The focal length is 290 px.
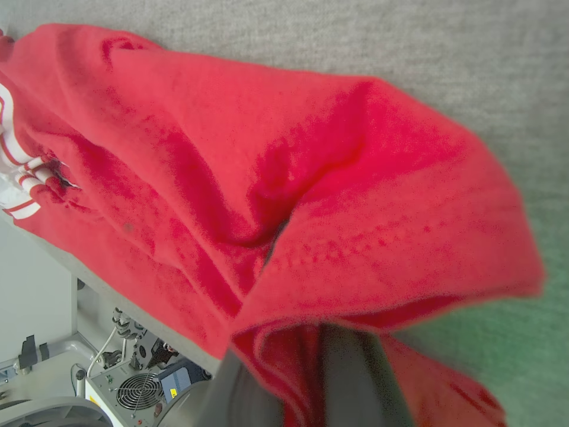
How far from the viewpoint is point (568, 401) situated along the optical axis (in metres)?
0.08

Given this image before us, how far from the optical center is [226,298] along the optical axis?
129mm

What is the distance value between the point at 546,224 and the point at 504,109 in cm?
3.4

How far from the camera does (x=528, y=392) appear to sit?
0.09m

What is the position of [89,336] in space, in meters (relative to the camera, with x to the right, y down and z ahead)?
(-0.680, 0.428, 1.030)

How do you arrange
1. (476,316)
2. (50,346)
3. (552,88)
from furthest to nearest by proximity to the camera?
(50,346) > (476,316) > (552,88)

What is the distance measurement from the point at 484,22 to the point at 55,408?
40.9 cm

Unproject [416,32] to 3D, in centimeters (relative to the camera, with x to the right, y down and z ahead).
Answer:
(4.0, -5.5, 8.5)

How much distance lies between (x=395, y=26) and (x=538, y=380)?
12.0 centimetres

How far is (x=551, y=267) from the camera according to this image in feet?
0.25

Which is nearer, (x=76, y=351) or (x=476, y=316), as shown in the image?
(x=476, y=316)

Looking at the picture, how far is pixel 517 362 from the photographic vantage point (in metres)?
0.09

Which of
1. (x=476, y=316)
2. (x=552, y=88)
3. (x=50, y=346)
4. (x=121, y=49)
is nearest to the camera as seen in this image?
(x=552, y=88)

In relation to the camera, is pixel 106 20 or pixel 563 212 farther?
pixel 106 20

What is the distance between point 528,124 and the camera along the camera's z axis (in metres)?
0.07

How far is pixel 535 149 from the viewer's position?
75 mm

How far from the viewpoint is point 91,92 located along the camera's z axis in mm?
157

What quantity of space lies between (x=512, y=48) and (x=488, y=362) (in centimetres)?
9.7

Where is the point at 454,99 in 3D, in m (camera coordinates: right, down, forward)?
(0.050, -0.034, 0.083)

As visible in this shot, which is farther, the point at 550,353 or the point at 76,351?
the point at 76,351

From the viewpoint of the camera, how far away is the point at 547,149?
2.88 inches

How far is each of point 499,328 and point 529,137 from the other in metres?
0.06

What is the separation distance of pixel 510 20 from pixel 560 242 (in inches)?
2.46
